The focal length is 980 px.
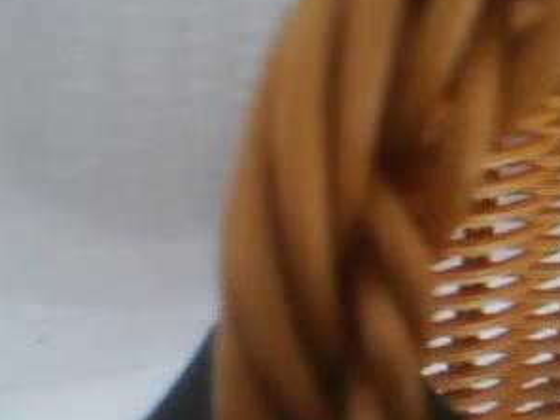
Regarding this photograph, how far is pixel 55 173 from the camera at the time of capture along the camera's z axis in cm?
20.7

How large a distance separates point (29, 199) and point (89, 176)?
13mm

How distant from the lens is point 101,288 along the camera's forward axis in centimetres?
22.2

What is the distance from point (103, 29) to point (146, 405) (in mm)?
93

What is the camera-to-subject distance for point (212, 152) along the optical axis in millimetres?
218

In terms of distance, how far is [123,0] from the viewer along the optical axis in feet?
0.648

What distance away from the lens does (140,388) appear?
0.236 meters

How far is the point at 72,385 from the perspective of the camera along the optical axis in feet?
0.752

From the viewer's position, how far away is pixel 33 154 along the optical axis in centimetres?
20.4

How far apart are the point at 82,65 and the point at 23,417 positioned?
0.275 feet

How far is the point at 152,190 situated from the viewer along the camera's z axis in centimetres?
21.7

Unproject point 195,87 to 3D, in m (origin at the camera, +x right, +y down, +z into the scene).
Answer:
(-0.018, -0.026, 0.211)

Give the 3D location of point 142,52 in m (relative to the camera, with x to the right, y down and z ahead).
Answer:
(-0.028, -0.033, 0.203)

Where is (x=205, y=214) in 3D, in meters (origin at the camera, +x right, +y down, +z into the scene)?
(-0.017, 0.001, 0.224)

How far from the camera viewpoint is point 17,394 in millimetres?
225
